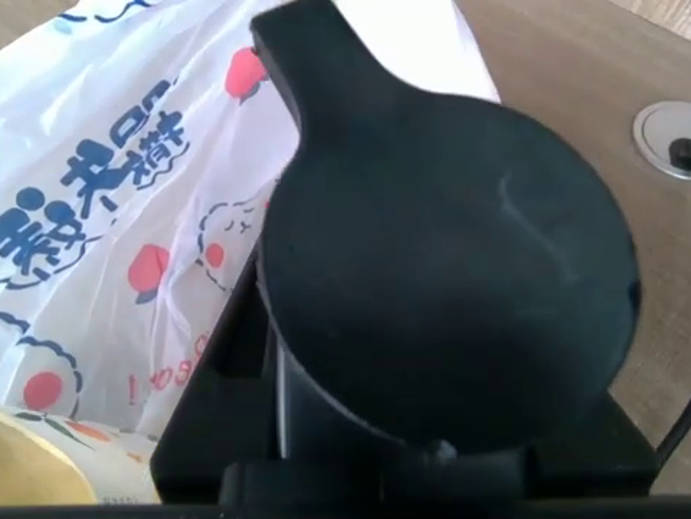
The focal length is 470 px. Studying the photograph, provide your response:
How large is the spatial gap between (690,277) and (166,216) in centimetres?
27.0

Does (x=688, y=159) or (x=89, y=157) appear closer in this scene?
(x=89, y=157)

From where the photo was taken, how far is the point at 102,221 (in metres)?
0.20

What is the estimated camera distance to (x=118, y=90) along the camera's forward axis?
169 millimetres

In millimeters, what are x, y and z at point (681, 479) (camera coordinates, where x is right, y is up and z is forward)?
(143, -94, 204)

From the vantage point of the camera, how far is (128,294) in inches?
8.62

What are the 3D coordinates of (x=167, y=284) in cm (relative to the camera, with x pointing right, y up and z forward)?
(-8.5, -1.2, 21.8)

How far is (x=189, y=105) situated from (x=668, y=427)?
259 mm

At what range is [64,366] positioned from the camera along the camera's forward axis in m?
0.20

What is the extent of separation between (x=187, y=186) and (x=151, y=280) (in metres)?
0.05

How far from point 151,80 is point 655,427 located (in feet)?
0.86

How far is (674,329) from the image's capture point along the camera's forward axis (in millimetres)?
235

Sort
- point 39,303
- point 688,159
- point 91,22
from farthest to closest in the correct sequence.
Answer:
1. point 688,159
2. point 39,303
3. point 91,22

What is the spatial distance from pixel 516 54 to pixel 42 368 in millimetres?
347

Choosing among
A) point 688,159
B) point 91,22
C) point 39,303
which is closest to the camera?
point 91,22

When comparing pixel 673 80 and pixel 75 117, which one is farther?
pixel 673 80

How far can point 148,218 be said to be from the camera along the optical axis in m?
0.22

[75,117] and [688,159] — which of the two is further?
[688,159]

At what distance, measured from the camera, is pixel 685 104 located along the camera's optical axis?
0.31 meters

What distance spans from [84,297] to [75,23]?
0.388 feet

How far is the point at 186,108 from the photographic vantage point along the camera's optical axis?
207 mm

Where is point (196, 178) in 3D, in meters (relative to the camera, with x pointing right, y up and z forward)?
(-0.074, 0.040, 0.227)

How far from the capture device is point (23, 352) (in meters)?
0.20
